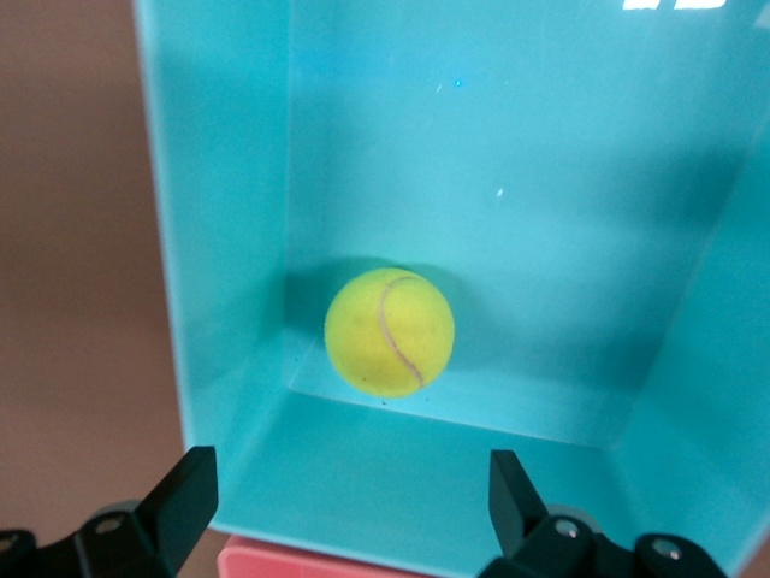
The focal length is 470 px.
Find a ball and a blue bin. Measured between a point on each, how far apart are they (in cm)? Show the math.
Ball: pixel (391, 332), depth ~ 20.4 cm
Blue bin: pixel (540, 181), depth ~ 22.2 cm
Offset in the image plane ~ 10.0 cm
Depth offset = 22.2 - 20.4 = 1.8 cm
Distance = sqrt(offset in the image plane**2 + depth offset**2) = sqrt(10.0**2 + 1.8**2) = 10.2 cm
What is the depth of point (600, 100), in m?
0.203
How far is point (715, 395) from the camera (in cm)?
20.7
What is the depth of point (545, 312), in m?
0.251
